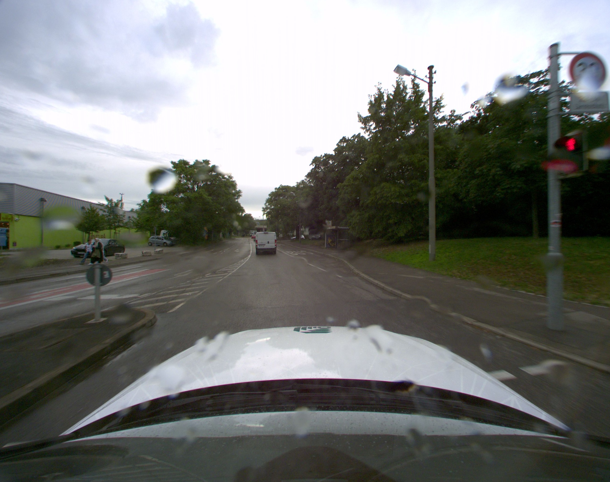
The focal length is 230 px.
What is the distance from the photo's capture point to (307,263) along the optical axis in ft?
48.2

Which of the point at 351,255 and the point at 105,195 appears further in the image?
the point at 105,195

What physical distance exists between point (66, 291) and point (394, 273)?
11874mm

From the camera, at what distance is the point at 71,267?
13.0 meters

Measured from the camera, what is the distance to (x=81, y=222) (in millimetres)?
29506

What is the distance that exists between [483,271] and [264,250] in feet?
56.3

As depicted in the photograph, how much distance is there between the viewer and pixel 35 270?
1195 cm

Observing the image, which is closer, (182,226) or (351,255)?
(351,255)

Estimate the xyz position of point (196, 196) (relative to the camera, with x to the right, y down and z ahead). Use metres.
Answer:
(-15.58, -5.92, 31.61)

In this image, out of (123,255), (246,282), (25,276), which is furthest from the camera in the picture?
(123,255)

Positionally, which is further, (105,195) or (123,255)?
(105,195)

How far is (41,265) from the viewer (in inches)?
514

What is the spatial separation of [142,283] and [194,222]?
2728 centimetres

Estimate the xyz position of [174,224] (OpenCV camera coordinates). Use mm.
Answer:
(-18632, -2040, 31671)

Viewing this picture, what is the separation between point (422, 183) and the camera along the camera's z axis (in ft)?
49.6

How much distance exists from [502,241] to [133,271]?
19.0m

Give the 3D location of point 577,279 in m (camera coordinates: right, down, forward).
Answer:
(6.72, 0.97, 5.72)

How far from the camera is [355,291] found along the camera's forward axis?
21.8 feet

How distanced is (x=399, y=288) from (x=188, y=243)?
3516 centimetres

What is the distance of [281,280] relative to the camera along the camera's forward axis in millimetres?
8844

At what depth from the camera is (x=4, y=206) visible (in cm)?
2592

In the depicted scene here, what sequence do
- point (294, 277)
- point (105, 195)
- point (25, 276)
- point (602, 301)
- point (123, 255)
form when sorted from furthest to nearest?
1. point (105, 195)
2. point (123, 255)
3. point (25, 276)
4. point (294, 277)
5. point (602, 301)

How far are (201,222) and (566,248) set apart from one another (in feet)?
122
